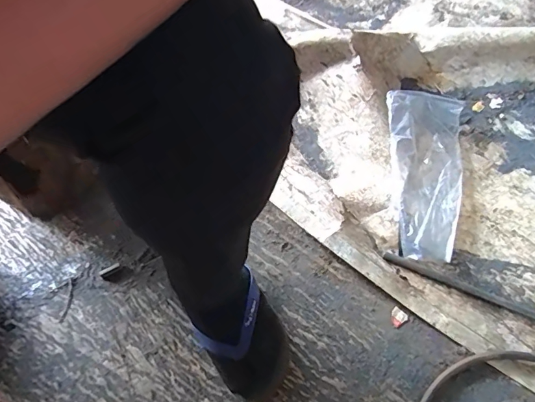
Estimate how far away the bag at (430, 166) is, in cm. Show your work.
Opposite edges: (427, 92), (421, 261)
Actual size ≈ 27.5 cm
Apparent size = √((427 - 421)² + (261 - 92)²) = 169 px
Focal length ≈ 420 px
Depth = focal length · actual size / apparent size = 420 · 27.5 / 169 = 68.3 cm
